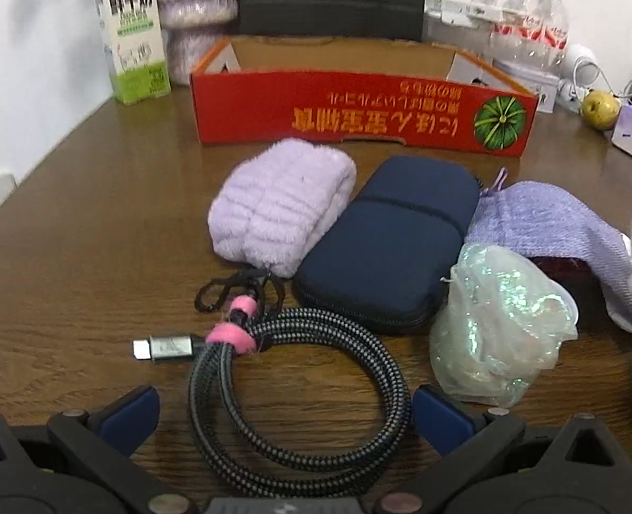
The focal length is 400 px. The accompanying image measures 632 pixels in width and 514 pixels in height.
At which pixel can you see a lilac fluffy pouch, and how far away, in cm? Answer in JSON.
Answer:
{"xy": [283, 205], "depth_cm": 19.9}

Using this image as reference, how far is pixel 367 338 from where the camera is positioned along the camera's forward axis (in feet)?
0.56

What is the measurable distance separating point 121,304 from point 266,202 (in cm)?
9.7

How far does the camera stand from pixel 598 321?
0.656 ft

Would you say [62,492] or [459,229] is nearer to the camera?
[62,492]

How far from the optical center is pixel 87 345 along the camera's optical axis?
0.18 m

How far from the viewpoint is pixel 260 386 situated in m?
0.17

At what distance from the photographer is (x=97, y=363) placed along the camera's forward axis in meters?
0.17

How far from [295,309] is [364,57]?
17.79 inches

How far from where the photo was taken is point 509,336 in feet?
0.43

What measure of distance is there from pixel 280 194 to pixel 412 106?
19.8cm

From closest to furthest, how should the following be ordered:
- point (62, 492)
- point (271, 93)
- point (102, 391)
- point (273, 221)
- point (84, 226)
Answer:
point (62, 492)
point (102, 391)
point (273, 221)
point (84, 226)
point (271, 93)

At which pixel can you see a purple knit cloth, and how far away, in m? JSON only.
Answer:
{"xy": [549, 218], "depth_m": 0.209}

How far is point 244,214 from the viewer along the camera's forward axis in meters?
0.20

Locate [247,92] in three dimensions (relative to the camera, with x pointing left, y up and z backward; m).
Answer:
(0.056, 0.143, -0.319)

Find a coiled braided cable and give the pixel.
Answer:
(304,404)

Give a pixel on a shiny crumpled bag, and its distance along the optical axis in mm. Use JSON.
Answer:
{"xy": [496, 325], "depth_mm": 134}

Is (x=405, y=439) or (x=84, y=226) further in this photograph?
(x=84, y=226)

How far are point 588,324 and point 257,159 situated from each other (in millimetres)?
221

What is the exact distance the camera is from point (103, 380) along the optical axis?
0.16m

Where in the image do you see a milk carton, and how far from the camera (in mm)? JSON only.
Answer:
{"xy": [131, 26], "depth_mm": 420}

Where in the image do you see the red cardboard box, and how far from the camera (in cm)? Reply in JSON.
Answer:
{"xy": [362, 107], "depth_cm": 33.4}

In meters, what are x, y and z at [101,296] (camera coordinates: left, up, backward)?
(0.122, -0.021, -0.203)
